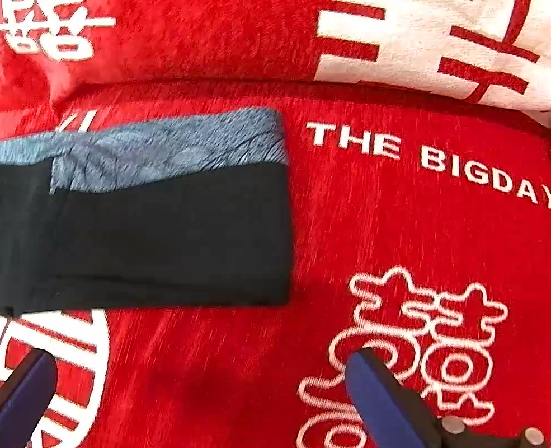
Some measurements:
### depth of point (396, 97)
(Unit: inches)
11.8 in.

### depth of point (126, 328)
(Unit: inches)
9.6 in.

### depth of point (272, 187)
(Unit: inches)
9.5 in.

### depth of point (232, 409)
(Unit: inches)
8.9 in.

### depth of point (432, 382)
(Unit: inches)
8.9 in.

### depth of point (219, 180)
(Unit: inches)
9.6 in.

